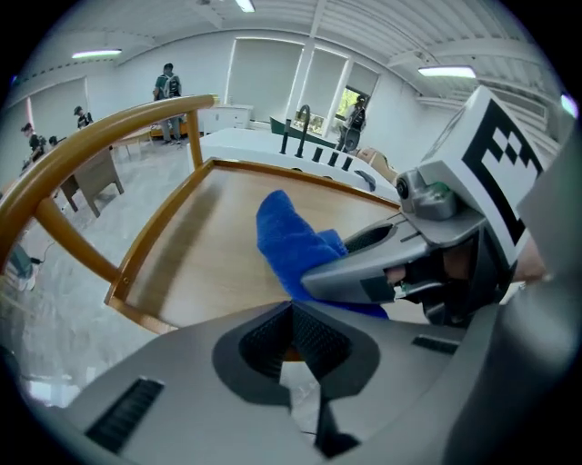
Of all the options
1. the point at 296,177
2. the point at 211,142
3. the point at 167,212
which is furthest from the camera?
the point at 211,142

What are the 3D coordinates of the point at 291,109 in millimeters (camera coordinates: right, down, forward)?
(33, -3017, 2639)

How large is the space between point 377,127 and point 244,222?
436.9 cm

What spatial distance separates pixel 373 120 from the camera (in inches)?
100.55

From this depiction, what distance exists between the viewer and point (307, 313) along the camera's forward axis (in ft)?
0.27

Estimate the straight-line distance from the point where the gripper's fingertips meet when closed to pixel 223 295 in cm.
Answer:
7.2

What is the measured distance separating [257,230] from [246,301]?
0.229 ft

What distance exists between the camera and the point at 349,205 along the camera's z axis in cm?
26.3

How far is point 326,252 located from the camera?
4.47 inches

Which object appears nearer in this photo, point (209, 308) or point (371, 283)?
point (371, 283)

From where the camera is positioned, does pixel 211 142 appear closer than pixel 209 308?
No

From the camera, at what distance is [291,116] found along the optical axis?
2.77 metres

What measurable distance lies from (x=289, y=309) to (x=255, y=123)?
13.092 feet

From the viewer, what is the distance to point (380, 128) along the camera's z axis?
2.66 m

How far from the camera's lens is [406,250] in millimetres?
60

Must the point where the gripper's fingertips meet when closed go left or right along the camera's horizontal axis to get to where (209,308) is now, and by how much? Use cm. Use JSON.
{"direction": "left", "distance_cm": 8.2}

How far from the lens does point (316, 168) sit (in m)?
0.78

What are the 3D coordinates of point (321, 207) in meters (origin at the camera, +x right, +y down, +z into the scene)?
(0.055, -0.048, 0.237)

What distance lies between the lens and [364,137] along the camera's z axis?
290.5 cm

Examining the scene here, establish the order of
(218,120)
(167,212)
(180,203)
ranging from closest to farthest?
(167,212), (180,203), (218,120)

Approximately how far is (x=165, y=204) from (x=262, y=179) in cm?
17.0

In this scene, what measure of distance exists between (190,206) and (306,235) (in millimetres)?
175

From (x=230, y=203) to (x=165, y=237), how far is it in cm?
10.1

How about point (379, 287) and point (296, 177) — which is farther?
point (296, 177)

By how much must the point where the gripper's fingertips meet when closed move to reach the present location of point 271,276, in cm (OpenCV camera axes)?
(-2.8, -0.9, 3.2)

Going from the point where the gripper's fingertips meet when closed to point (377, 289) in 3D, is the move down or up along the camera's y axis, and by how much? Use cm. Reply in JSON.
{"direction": "up", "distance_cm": 2.1}

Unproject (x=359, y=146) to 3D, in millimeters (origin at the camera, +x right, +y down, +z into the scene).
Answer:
(1767, -2242, 2939)
